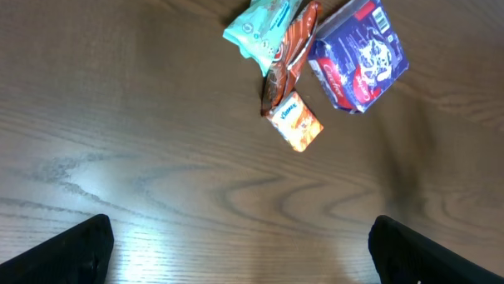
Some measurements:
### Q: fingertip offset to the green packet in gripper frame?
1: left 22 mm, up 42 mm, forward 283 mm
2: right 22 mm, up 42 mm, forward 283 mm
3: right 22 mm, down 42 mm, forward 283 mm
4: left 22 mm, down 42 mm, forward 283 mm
2

